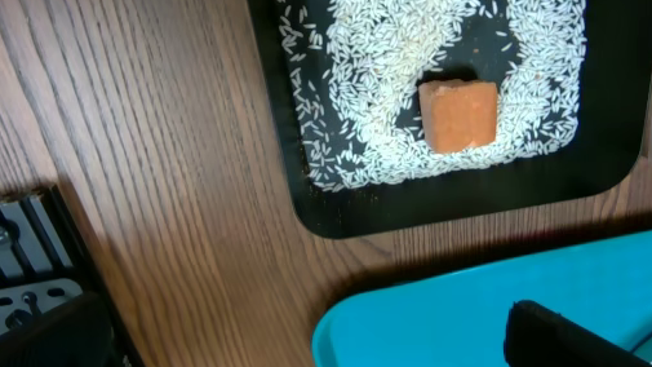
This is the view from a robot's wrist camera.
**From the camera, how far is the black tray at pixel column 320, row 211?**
~27 centimetres.

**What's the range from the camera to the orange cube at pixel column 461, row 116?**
~23 centimetres.

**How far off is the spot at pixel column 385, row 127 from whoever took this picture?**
~25 centimetres.

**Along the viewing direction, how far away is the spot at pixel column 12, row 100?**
~23 centimetres.

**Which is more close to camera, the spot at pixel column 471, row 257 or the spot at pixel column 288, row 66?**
The spot at pixel column 288, row 66.

